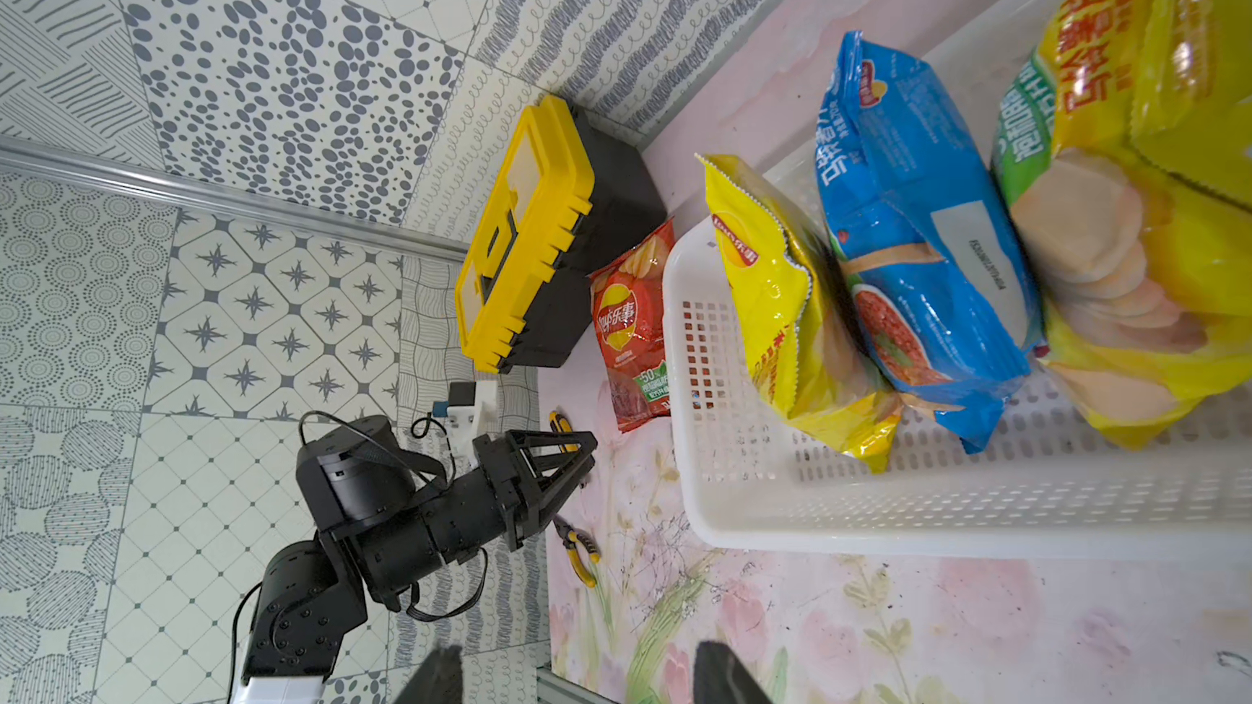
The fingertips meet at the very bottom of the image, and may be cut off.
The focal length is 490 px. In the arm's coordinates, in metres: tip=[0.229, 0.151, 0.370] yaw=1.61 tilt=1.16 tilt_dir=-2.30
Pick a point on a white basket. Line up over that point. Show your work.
White basket: pixel (862, 528)
Going straight down, the gripper lands at: (1126, 571)
Offset right in the image ≈ -0.094 m
Offset up in the image ≈ 0.021 m
Image right, in the arm's axes = (cos(yaw), sin(yaw)) = (cos(1.61), sin(1.61)) = (-0.039, 0.999)
Image up, in the arm's axes = (-sin(yaw), cos(yaw)) = (-0.999, -0.039)
Move = offset right × image right + offset up × image up = -0.094 × (-0.039, 0.999) + 0.021 × (-0.999, -0.039) = (-0.017, -0.095) m
New position = tip + move = (0.229, 0.151) + (-0.017, -0.095) = (0.212, 0.056) m
Distance to move = √((-0.017)² + (-0.095)²) = 0.097 m
Already lined up (within 0.02 m)? 0.097 ≥ 0.02, so no
